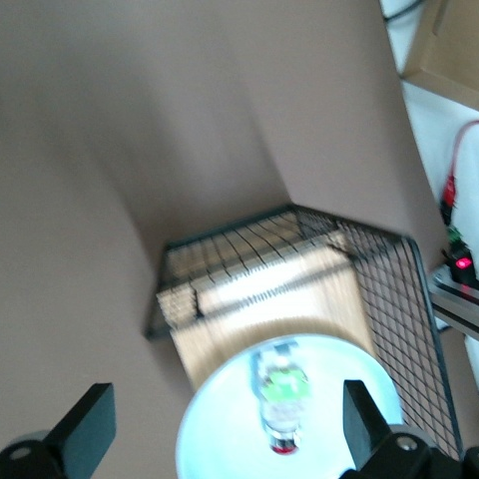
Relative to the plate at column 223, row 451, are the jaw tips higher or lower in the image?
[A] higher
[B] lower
A
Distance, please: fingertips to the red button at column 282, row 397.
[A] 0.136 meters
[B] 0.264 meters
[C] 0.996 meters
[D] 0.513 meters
A
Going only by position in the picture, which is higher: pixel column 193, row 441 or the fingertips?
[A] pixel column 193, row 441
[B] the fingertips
B
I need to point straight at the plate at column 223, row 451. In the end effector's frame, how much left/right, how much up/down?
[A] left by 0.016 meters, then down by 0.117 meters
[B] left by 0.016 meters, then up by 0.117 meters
A
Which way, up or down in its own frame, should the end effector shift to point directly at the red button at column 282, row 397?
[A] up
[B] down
B
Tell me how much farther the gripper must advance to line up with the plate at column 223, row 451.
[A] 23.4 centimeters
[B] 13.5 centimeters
B
